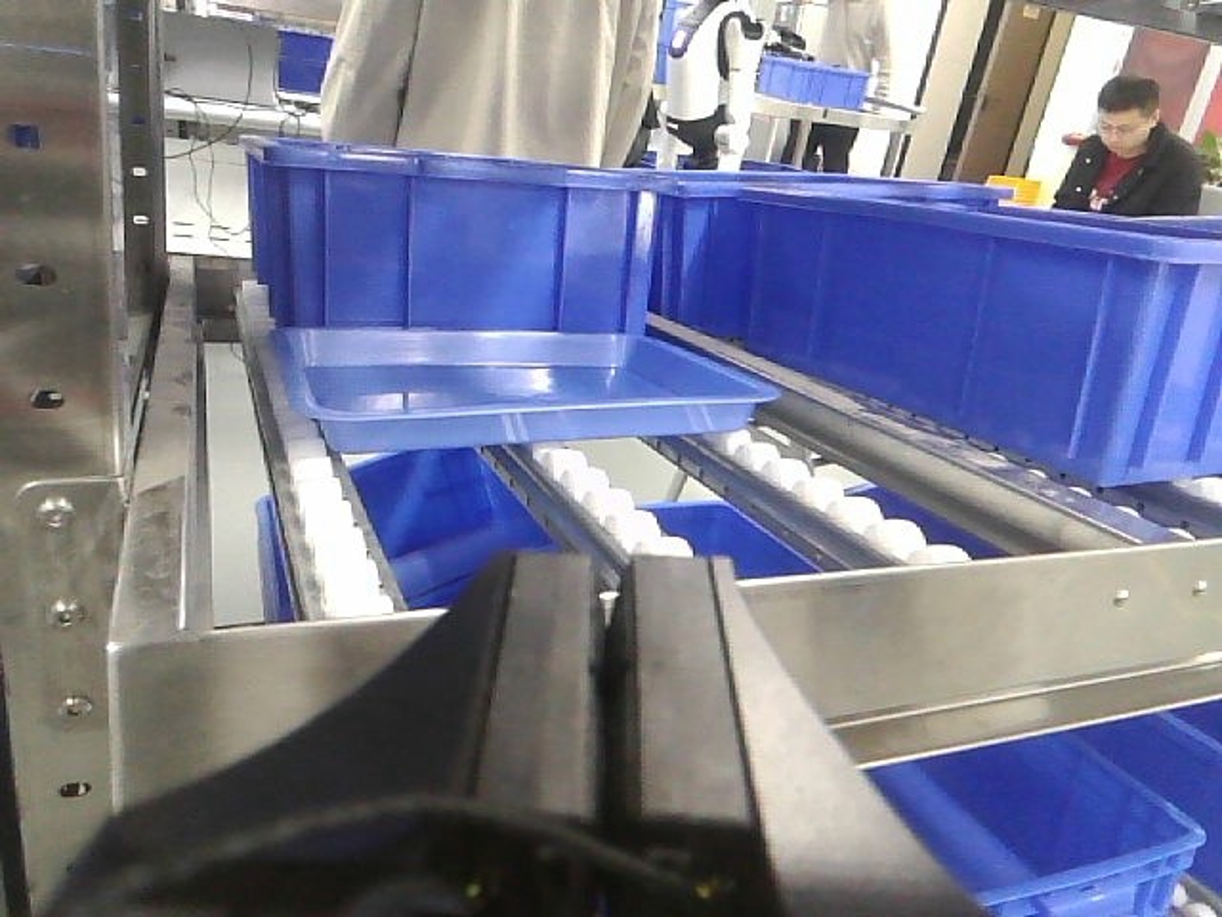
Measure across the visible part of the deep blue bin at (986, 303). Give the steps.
True size ≈ 16.4 cm
Endpoints: (970, 433), (998, 212)
Apparent size = √((998 − 970)² + (433 − 212)²) = 223 px
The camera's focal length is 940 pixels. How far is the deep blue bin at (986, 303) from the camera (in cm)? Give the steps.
Distance from the camera = focal length × true size / apparent size = 940 × 16.4 / 223 = 69.1 cm
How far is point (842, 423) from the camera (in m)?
0.759
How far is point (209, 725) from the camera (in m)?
0.328
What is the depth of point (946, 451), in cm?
69.4
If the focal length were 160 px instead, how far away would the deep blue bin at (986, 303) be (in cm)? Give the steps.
Distance from the camera = focal length × true size / apparent size = 160 × 16.4 / 223 = 11.8 cm
